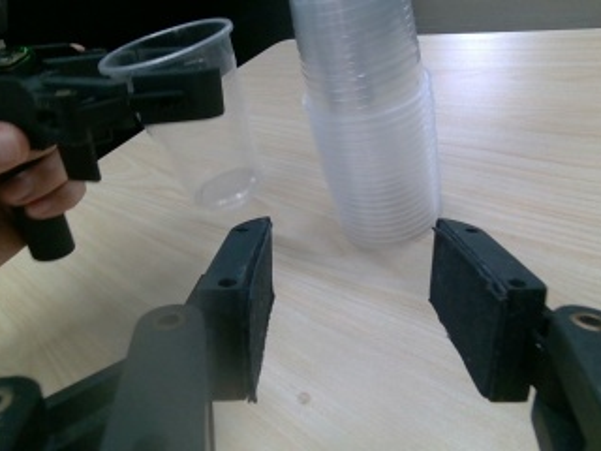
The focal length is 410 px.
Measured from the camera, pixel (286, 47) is 62 cm away.
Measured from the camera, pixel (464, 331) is 8 cm away.
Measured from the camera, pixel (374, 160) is 22 cm away.
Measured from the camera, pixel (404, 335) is 21 cm away.
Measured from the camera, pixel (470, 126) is 33 cm away.
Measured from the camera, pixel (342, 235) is 27 cm away.
